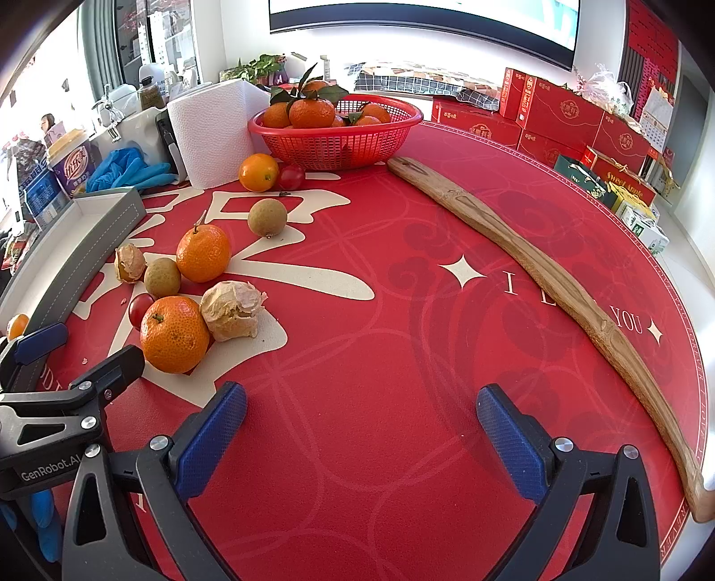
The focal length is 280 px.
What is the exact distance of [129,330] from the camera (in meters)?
0.13

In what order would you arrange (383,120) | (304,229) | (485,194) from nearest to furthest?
(304,229) < (485,194) < (383,120)

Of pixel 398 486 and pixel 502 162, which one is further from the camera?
pixel 502 162

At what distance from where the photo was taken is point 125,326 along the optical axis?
5.10 inches

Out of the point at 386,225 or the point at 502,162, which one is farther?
the point at 502,162

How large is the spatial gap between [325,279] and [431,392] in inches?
3.22

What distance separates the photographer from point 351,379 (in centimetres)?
11.7

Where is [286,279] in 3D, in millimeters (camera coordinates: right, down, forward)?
(-41, -15, 150)

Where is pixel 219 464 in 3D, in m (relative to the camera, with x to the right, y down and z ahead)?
(-0.059, 0.067, 0.091)

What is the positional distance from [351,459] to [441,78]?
1.55 m

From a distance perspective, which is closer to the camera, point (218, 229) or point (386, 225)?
point (218, 229)

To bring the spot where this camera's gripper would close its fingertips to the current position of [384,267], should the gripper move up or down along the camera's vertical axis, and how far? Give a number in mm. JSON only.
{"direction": "up", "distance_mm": 58}

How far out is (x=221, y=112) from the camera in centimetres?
17.2

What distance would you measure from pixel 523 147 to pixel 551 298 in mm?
1265

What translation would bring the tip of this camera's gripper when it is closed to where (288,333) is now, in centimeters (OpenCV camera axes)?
(-3.6, -2.3, 0.1)

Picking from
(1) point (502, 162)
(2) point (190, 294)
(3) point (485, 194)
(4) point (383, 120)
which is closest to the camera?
(2) point (190, 294)

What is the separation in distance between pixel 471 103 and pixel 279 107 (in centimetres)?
135.1

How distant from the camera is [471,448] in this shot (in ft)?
0.32

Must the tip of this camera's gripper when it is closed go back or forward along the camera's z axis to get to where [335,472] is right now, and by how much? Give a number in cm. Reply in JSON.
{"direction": "back", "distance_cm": 3.6}

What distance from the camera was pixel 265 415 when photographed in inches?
4.17

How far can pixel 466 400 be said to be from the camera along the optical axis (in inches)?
4.32

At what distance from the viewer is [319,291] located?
0.14m

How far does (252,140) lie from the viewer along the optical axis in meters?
0.21

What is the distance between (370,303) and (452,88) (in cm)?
146.6

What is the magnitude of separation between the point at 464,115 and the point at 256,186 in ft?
3.95

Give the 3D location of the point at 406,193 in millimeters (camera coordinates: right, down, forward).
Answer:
(37, -89, 204)

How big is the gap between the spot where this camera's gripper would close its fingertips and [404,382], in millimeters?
23
